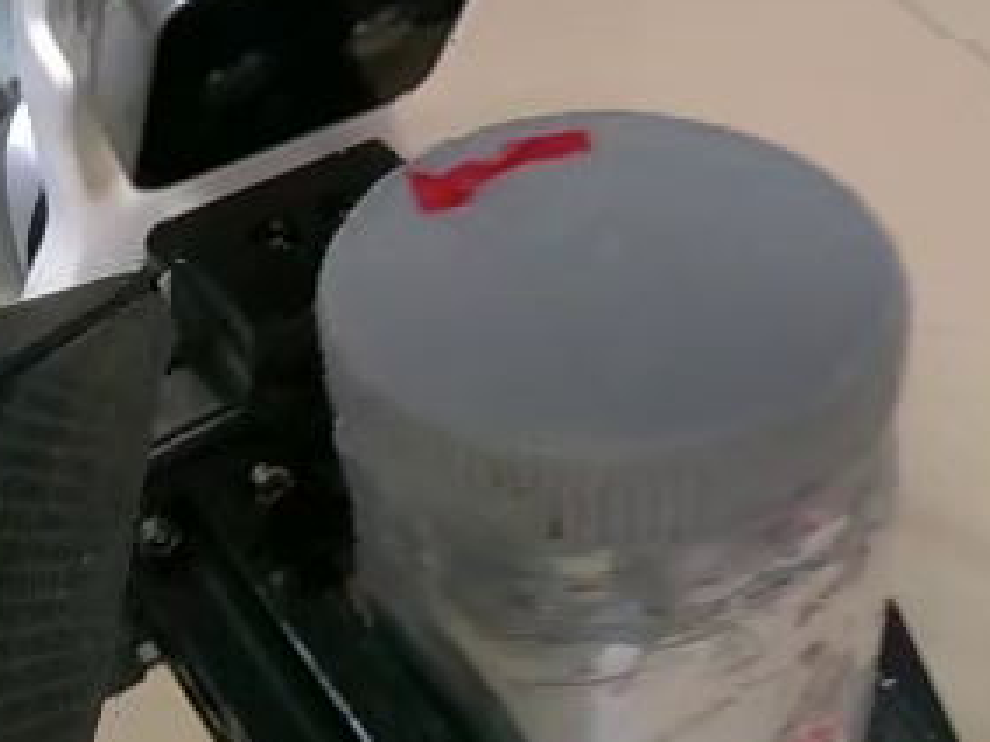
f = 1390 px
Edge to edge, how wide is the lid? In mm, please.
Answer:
46
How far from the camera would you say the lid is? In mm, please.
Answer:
111
